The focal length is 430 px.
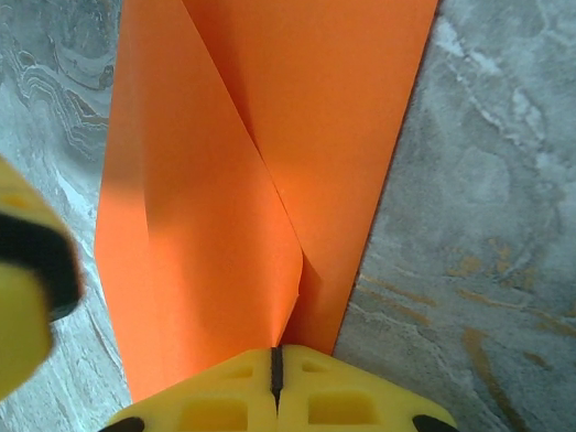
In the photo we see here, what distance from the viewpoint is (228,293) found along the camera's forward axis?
102mm

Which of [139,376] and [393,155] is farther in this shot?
[139,376]

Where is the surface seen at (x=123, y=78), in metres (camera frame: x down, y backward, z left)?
(-0.041, -0.125, 0.049)

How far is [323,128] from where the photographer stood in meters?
0.083

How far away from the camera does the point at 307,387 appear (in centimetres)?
7.2

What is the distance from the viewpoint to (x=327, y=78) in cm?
8.1

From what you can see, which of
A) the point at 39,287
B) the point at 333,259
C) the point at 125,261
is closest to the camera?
the point at 39,287

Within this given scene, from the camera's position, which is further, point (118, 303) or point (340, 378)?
point (118, 303)

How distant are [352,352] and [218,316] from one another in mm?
35

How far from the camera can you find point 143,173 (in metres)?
0.115

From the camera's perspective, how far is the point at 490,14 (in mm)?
64

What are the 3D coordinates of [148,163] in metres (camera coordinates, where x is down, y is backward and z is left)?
(-0.014, -0.112, 0.037)

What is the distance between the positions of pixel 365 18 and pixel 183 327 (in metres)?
0.083

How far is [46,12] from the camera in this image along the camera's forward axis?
155 mm

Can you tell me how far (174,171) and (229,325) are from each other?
0.132ft

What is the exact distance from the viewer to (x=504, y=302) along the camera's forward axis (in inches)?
2.66

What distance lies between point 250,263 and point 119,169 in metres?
0.061

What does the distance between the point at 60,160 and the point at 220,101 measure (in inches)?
3.73

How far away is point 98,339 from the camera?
0.154 m

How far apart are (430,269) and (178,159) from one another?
0.064 m

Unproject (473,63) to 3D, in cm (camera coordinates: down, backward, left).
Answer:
(-2.4, -6.6, -2.9)

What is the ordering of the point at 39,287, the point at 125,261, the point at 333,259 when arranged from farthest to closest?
the point at 125,261
the point at 333,259
the point at 39,287

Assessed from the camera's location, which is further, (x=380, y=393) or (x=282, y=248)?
(x=282, y=248)
